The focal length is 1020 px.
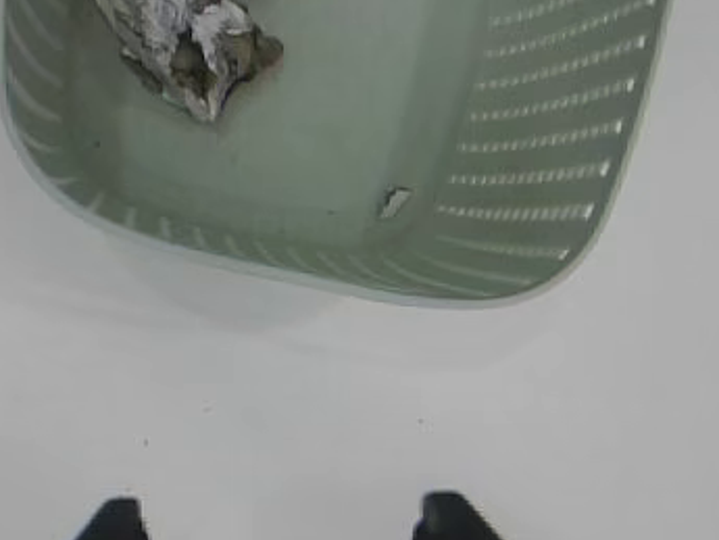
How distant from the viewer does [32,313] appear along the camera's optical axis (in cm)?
30.3

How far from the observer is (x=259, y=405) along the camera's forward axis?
32.2cm

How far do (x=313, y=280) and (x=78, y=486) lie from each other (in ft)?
0.431

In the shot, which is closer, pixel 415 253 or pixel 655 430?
pixel 415 253

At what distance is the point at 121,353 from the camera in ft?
1.018

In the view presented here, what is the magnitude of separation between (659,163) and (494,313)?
79mm

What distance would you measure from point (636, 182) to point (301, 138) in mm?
119

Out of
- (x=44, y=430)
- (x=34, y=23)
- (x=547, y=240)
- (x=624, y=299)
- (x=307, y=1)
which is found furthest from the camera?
(x=624, y=299)

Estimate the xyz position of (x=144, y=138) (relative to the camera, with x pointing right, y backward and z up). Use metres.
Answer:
(-0.066, -0.312, 0.040)

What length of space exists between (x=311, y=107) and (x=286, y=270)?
0.120 meters

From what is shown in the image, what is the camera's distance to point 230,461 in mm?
319

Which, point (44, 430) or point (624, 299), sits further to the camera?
point (624, 299)

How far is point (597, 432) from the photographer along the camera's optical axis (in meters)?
0.355

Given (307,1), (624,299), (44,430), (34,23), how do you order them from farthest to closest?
(624,299) → (307,1) → (44,430) → (34,23)

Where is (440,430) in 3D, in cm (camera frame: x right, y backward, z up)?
(2.7, -33.9, -5.3)

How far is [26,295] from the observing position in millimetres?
303

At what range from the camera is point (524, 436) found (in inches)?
13.67

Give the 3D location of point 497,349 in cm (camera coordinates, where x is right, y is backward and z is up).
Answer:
(4.6, -34.5, -2.7)

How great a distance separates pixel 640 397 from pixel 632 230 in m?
0.057

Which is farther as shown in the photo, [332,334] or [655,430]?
[655,430]

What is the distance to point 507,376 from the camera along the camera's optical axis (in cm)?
34.6

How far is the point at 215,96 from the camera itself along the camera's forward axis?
0.299 meters

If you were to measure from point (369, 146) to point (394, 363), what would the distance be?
0.071 m
